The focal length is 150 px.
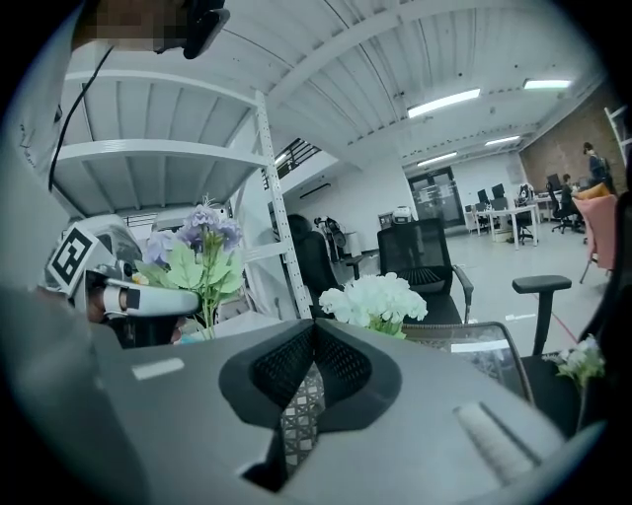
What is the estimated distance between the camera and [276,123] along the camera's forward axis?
1731mm

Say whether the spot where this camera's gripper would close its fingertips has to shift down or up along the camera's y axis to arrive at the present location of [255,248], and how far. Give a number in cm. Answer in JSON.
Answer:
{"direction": "up", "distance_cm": 5.5}

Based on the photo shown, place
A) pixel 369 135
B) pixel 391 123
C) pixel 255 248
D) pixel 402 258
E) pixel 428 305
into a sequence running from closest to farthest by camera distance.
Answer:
pixel 255 248
pixel 428 305
pixel 402 258
pixel 391 123
pixel 369 135

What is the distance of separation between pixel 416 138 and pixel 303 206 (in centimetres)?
374.7

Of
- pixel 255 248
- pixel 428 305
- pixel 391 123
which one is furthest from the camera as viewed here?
pixel 391 123

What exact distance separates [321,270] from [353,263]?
0.302 meters

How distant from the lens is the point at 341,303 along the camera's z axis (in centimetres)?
16.9

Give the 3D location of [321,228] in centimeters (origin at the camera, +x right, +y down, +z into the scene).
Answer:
(10.0, -51.1, 372.7)

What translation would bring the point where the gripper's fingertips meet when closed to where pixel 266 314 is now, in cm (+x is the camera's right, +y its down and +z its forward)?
(-34.0, 39.1, 82.6)

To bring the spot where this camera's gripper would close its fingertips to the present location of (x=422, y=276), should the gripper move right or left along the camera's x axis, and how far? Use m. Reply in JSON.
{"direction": "right", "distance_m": 0.704}

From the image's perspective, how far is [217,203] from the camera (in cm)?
94.3

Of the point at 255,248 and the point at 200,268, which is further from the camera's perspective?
the point at 255,248

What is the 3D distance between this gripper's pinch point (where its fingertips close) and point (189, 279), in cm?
14.6

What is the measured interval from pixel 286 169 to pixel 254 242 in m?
3.728

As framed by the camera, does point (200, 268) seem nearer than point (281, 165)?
Yes

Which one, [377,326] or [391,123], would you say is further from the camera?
[391,123]

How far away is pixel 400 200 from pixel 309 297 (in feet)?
12.201

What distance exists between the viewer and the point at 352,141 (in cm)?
271.9

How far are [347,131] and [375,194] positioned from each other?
1.926 meters

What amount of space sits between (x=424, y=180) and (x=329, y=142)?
3.528 meters

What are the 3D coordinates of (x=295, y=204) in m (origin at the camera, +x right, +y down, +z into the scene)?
(-0.753, -1.527, 5.036)

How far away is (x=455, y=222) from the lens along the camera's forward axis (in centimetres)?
367.1

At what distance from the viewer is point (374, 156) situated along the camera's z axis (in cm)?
340.5

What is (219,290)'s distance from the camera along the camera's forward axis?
0.155 meters

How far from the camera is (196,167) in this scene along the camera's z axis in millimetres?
479

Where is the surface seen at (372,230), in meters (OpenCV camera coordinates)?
(1.549, -0.513, 4.025)

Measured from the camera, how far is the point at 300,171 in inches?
144.80
